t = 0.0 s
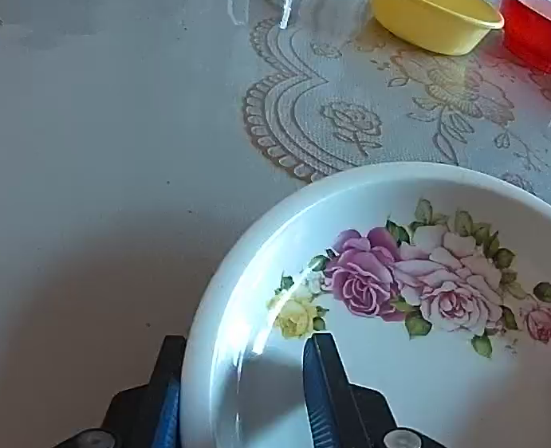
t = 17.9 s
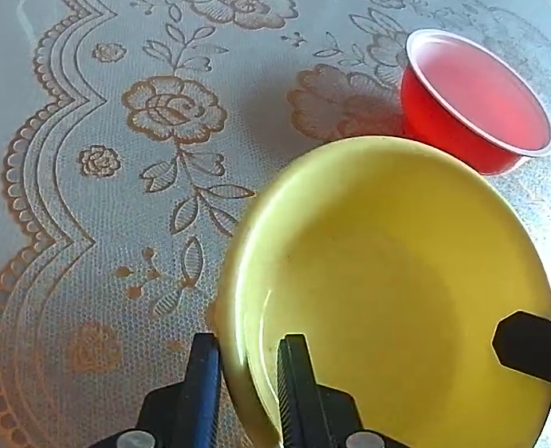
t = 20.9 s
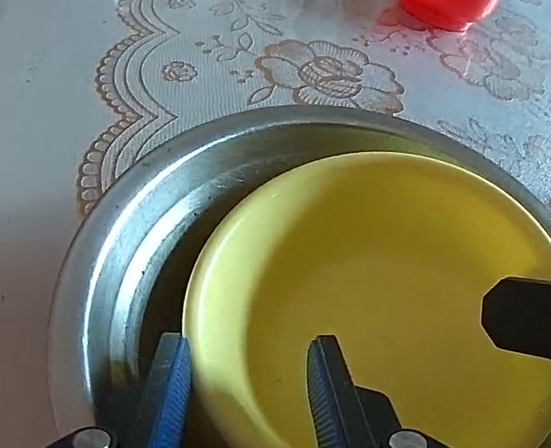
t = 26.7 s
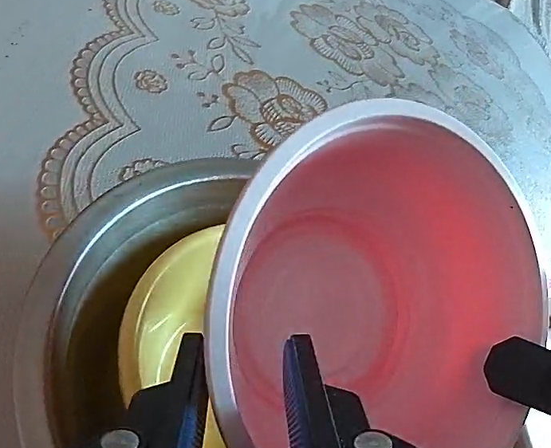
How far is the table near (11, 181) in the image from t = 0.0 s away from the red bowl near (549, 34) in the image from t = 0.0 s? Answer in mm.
~418 mm
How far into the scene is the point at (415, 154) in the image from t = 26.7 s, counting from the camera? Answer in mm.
142 mm or so.
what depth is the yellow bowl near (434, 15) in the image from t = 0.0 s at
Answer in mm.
Estimated at 306 mm.
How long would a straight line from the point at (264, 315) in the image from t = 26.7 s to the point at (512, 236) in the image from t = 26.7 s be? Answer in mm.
Just about 85 mm.
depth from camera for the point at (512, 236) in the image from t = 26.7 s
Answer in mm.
The depth is 147 mm.
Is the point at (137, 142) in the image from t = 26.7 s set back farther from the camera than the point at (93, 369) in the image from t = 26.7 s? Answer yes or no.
Yes
